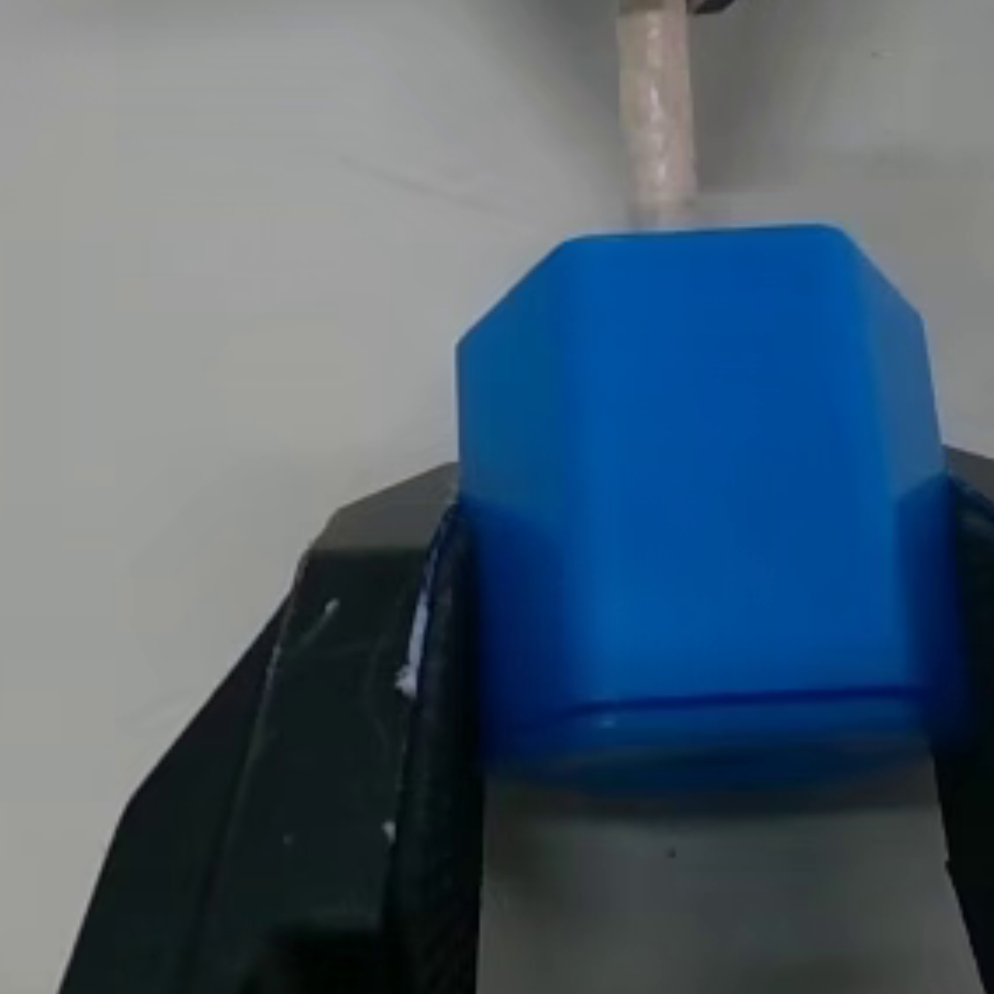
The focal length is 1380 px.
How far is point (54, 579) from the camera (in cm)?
10.1
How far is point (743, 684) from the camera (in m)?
0.074
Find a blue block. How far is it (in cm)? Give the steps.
Pixel: (698, 502)
Opposite edges: (473, 525), (947, 485)
Size in pixels = sqrt((947 - 473)**2 + (525 - 485)**2) = 476 px
Actual size ~ 2.9 cm
Distance from the camera = focal length * actual size / size in pixels = 1380 * 2.9 / 476 = 8.4 cm
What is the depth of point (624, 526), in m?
0.078
